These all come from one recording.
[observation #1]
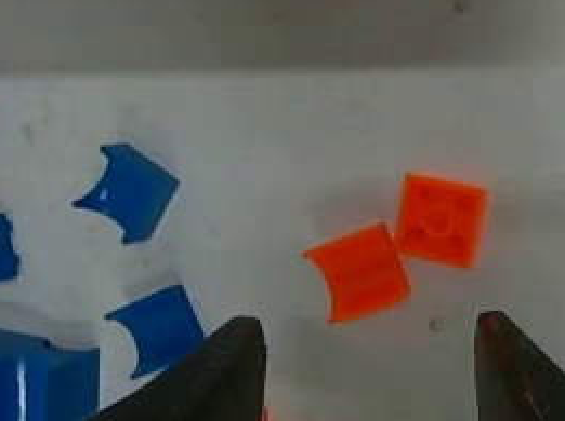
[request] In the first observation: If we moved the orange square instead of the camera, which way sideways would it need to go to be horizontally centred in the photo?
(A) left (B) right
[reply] (A) left
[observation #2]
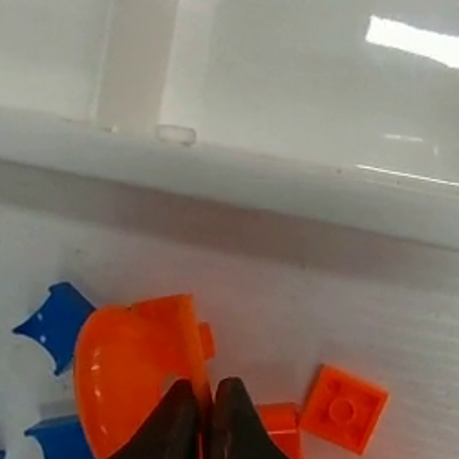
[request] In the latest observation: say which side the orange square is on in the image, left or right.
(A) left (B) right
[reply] (B) right
